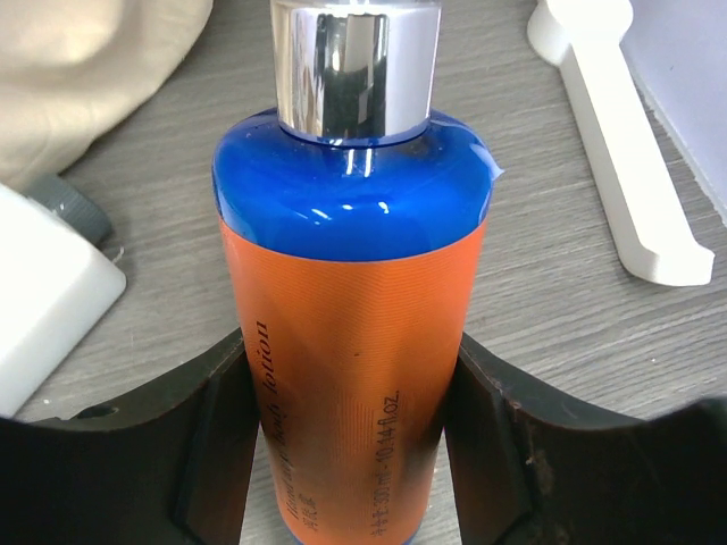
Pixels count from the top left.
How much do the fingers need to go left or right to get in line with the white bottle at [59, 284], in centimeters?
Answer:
11.6 left
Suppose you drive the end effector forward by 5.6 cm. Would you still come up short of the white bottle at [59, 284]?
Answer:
Nope.
